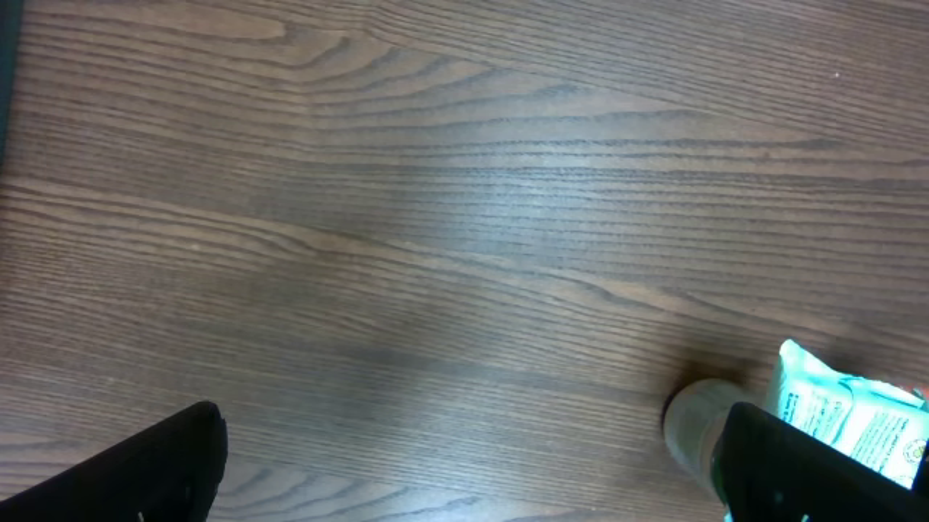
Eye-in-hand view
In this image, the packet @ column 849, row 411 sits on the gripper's right.
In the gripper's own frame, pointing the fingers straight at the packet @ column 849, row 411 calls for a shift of 7.1 inches to the right and 3.4 inches down.
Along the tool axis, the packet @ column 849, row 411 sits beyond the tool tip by 3.7 inches.
